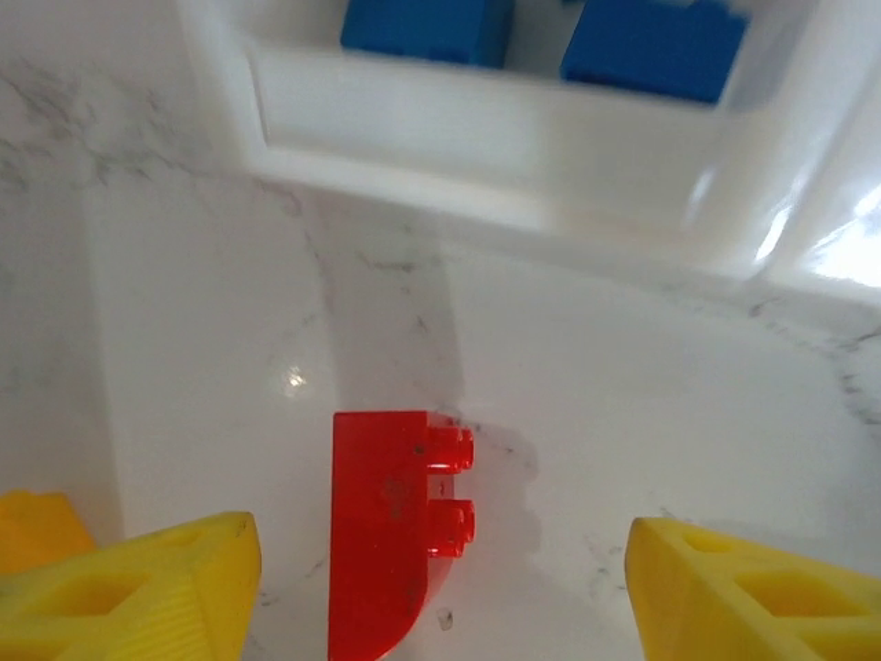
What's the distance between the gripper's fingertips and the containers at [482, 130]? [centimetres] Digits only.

7.6

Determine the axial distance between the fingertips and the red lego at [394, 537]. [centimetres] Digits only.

0.6

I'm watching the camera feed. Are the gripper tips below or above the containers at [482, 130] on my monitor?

below

